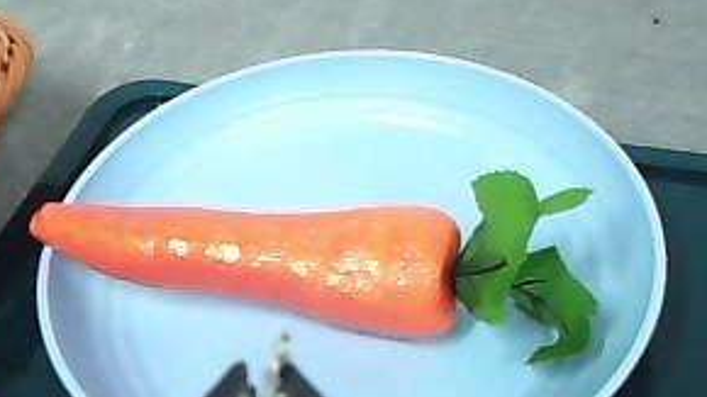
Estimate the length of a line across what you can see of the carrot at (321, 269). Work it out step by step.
Real size ≈ 11.7 cm
Opposite edges: (93, 268), (451, 270)
Size in pixels = √((451 − 93)² + (270 − 268)²) = 358 px
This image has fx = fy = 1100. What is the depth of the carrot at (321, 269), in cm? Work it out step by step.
Depth = focal length × real size ÷ size in pixels = 1100 × 11.7 ÷ 358 = 35.9 cm
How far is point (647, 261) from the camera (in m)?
0.335
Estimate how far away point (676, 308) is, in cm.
35.5
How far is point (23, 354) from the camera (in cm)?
37.6
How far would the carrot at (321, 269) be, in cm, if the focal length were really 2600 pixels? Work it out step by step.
Depth = focal length × real size ÷ size in pixels = 2600 × 11.7 ÷ 358 = 85.0 cm
